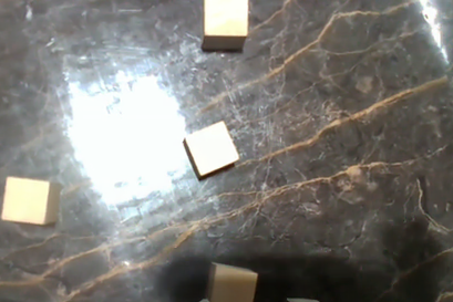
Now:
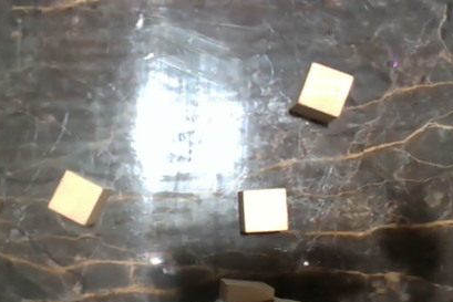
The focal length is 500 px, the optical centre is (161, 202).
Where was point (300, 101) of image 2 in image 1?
[207, 32]
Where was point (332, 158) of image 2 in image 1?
[258, 80]
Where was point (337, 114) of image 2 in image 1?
[245, 34]
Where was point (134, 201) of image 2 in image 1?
[87, 187]
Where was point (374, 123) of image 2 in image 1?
[284, 33]
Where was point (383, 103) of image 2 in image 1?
[286, 11]
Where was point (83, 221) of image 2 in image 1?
[42, 221]
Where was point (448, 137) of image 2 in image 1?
[356, 23]
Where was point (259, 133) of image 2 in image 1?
[182, 80]
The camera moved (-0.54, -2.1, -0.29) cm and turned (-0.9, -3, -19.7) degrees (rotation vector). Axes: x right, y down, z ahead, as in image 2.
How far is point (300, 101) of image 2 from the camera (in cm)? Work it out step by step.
In image 1: (207, 32)
Lens distortion: small
With the camera's turn undone = (207, 32) rotated by (0.9, 3, 19.7) degrees = (290, 52)
Disparity in y = 52 - 101 = -49 px
Pixels from centre = 52 - 202 = -150 px
Depth = (focal length * move down - pixels from centre * move ahead) / disparity = (500 * (-2.1) - (-150) * (-0.29)) / (-49) = (-1050 - 43.5) / (-49) = -1093.5 / (-49) = 22.3 cm
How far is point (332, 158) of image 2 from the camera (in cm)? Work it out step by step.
In image 1: (258, 80)
Lens distortion: small
With the camera's turn undone = (258, 80) rotated by (0.9, 3, 19.7) degrees = (323, 115)
Disparity in y = 115 - 158 = -43 px
Pixels from centre = 115 - 202 = -87 px
Depth = (focal length * move down - pixels from centre * move ahead) / disparity = (500 * (-2.1) - (-87) * (-0.29)) / (-43) = (-1050 - 25.23) / (-43) = -1075.23 / (-43) = 25.0 cm
